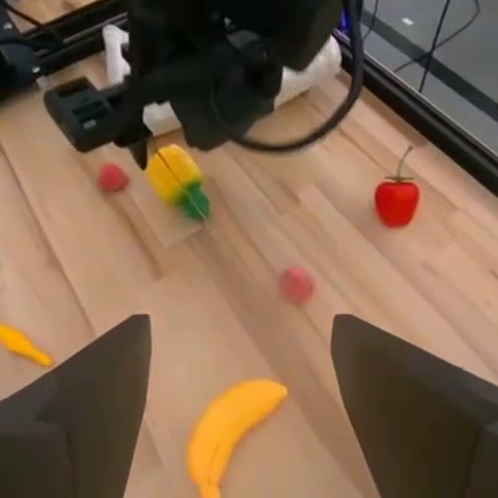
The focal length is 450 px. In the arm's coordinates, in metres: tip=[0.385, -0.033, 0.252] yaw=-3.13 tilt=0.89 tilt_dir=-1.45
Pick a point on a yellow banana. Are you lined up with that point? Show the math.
Yellow banana: pixel (234, 422)
Where the gripper would land if lowered vertically: (267, 450)
Offset right in the picture ≈ -0.022 m
Offset up in the picture ≈ 0.016 m
Picture right, in the arm's axes = (cos(yaw), sin(yaw)) = (cos(-3.13), sin(-3.13)) = (-1.000, -0.012)
Picture up, in the arm's axes = (-sin(yaw), cos(yaw)) = (0.012, -1.000)
Move = offset right × picture right + offset up × picture up = -0.022 × (-1.000, -0.012) + 0.016 × (0.012, -1.000) = (0.022, -0.016) m
Goal = tip + move = (0.385, -0.033) + (0.022, -0.016) = (0.407, -0.049) m
Distance to move = √(0.022² + (-0.016)²) = 0.027 m
Lined up (within 0.02 m)? 0.027 ≥ 0.02, so no
